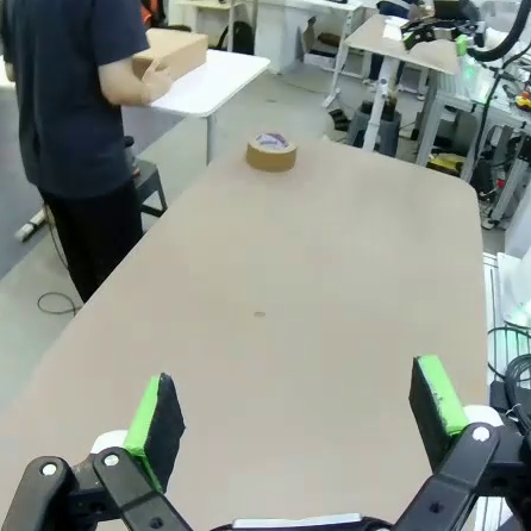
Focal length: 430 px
distance from the small brown box seen at (182, 51) to the tape roll seen at (272, 152)?
Answer:
0.681 m
how wide would u say the tape roll is
Answer:
0.104 m
Report the depth value at the tape roll.
Answer:
0.880 m
